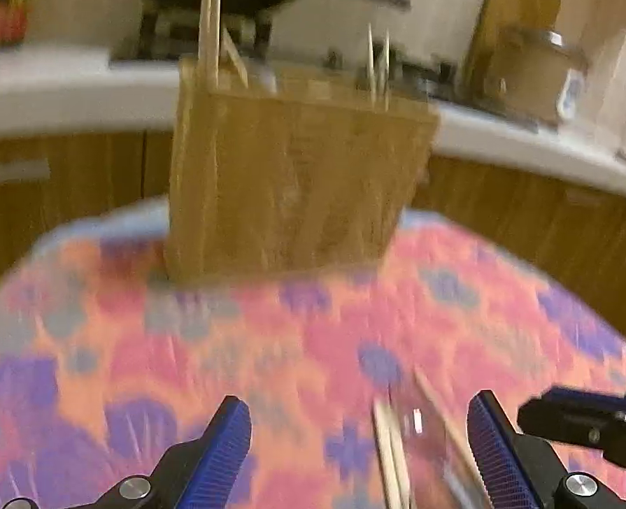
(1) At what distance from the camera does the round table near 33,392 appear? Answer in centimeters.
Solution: Around 19.3 cm.
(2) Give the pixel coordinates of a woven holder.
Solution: 292,182
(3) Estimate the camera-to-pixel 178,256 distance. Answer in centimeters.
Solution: The depth is 28.6 cm.
